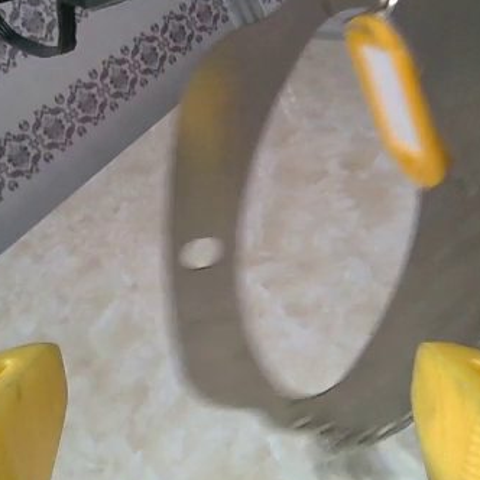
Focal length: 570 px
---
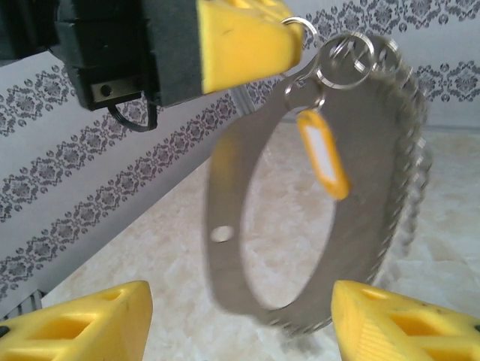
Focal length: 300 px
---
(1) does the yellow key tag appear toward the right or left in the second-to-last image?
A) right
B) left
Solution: A)
